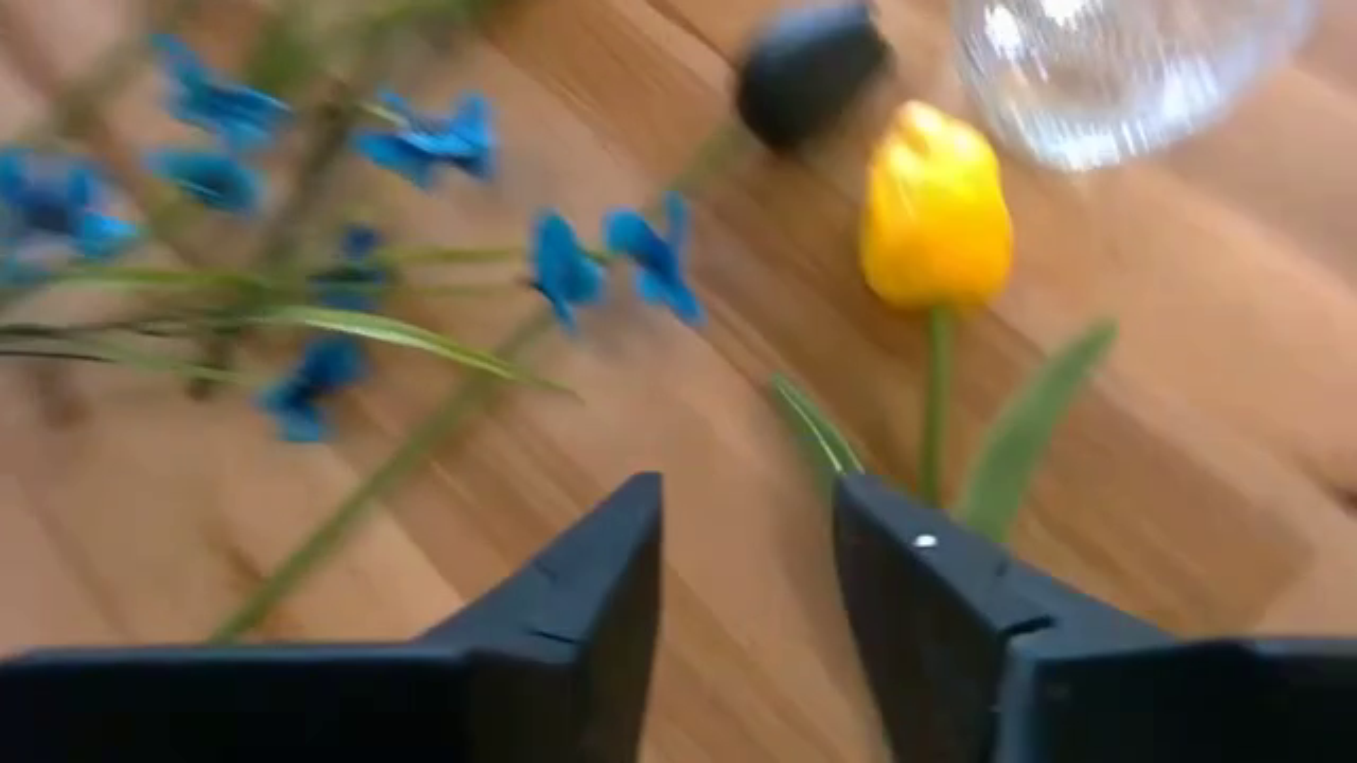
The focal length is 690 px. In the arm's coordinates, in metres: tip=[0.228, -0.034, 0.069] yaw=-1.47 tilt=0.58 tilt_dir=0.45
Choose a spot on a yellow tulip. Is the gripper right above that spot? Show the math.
Yellow tulip: at (936, 208)
Spot straight below the gripper: (800, 506)
Gap right in the picture ≈ 0.036 m
Gap up in the picture ≈ 0.071 m
Picture right, in the arm's axes = (cos(yaw), sin(yaw)) = (cos(-1.47), sin(-1.47)) = (0.101, -0.995)
Picture up, in the arm's axes = (-sin(yaw), cos(yaw)) = (0.995, 0.101)
Move = gap right × picture right + gap up × picture up = 0.036 × (0.101, -0.995) + 0.071 × (0.995, 0.101) = (0.074, -0.029) m
Target = tip + move = (0.228, -0.034) + (0.074, -0.029) = (0.302, -0.063) m
Distance to move = √(0.074² + (-0.029)²) = 0.079 m
Lined up (within 0.02 m)? 0.079 ≥ 0.02, so no
